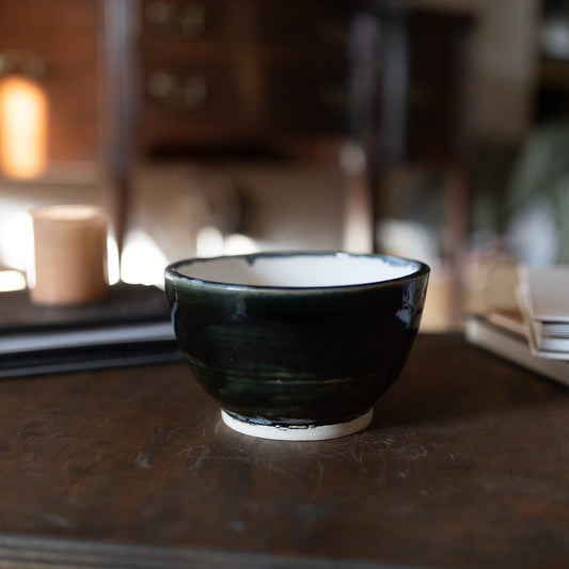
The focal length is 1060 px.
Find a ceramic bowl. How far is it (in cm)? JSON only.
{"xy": [296, 335], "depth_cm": 54.0}
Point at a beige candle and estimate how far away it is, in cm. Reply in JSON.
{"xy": [69, 254], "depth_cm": 78.9}
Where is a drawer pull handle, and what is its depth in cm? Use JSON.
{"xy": [178, 90], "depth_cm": 164.3}
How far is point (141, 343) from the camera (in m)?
0.729
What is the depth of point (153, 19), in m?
1.601
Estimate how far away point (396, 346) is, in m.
0.564
